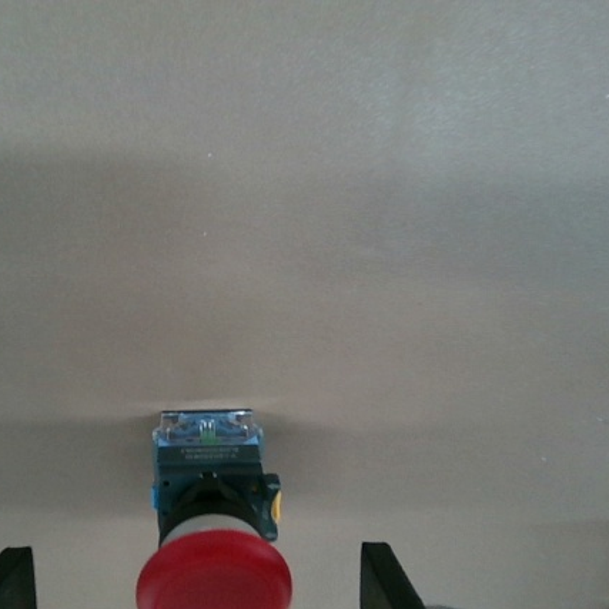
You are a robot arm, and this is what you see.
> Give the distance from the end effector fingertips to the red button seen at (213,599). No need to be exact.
~3 cm
